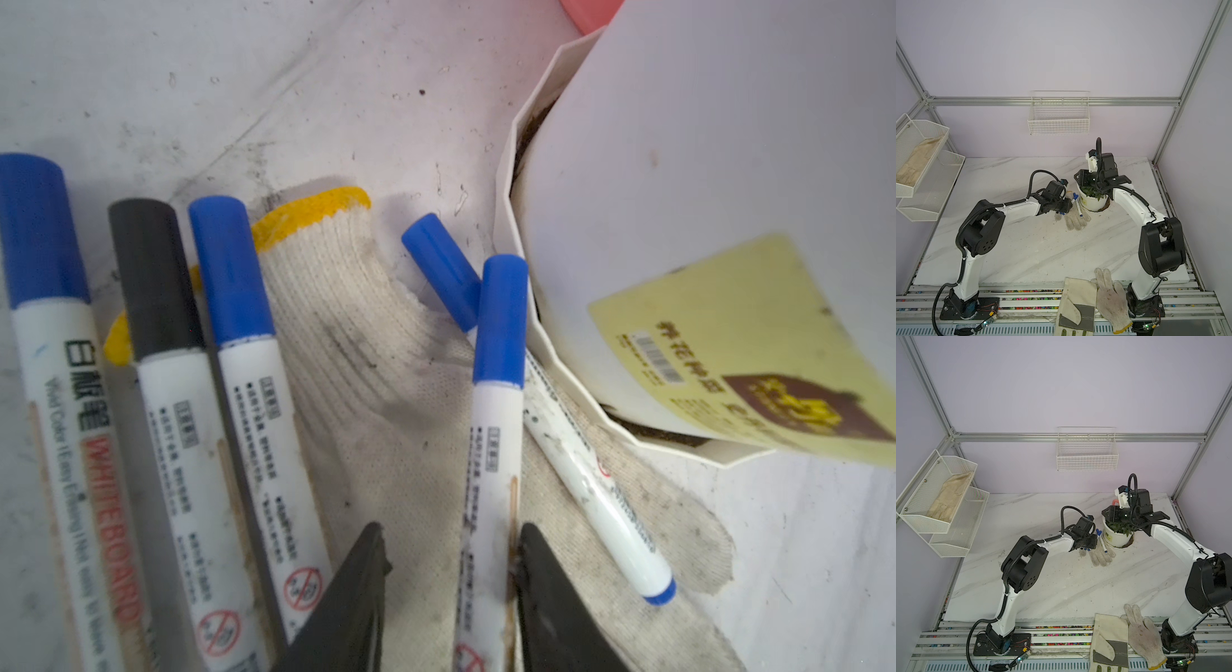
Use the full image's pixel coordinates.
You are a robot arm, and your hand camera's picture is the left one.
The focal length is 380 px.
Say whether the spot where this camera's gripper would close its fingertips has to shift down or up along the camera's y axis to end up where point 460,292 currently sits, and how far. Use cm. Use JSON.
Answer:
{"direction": "up", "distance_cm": 6.2}

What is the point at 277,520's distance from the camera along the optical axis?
0.296 ft

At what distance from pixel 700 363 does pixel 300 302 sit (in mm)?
100

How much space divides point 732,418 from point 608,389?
3.4 centimetres

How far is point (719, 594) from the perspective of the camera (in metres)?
0.15

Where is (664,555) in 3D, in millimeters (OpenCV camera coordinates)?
(80, 76, 139)

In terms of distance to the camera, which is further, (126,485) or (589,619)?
(126,485)

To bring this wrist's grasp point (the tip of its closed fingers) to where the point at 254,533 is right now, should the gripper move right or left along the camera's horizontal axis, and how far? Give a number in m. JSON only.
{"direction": "left", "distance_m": 0.050}

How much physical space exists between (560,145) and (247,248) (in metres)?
0.09

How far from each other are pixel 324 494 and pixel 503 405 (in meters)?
0.06

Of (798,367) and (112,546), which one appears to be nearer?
(798,367)

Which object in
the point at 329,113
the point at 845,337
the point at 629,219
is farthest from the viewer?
the point at 329,113

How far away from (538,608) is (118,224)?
4.60 inches

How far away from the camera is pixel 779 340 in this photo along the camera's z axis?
0.06 m

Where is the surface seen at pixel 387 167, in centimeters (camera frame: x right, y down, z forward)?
(-2.1, -5.5, 13.1)

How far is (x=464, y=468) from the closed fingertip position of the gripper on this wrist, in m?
0.03

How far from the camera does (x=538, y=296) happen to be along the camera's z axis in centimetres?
12.1

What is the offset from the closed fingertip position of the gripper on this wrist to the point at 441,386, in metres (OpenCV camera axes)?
(-0.003, -0.035, 0.021)

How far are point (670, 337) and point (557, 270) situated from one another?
3.6 cm

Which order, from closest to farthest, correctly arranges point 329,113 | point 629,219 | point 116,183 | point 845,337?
1. point 845,337
2. point 629,219
3. point 116,183
4. point 329,113

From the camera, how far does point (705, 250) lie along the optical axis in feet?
0.22

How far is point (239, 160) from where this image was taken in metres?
0.12

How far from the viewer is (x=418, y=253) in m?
0.12

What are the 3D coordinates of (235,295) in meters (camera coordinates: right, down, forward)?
(-0.052, -0.009, 0.093)

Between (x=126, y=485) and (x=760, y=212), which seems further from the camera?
(x=126, y=485)

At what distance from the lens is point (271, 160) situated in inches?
4.73

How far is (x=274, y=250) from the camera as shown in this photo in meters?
0.11
